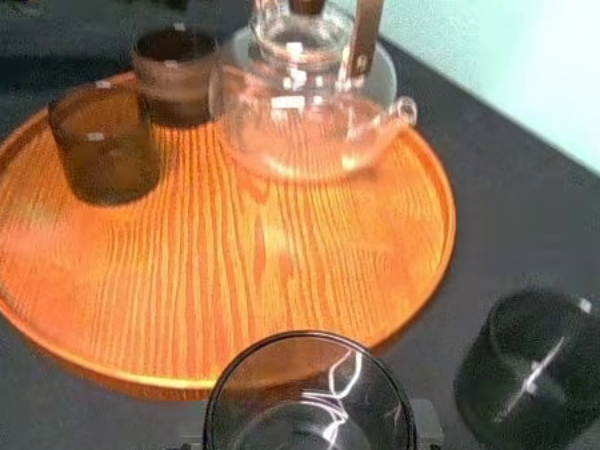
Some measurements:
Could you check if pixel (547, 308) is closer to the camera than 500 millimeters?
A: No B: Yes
B

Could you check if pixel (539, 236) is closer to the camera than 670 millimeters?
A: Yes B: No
A

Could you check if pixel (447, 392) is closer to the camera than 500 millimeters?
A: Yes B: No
A

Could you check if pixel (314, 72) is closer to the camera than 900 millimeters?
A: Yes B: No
A

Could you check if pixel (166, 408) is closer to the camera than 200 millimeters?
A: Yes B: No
B

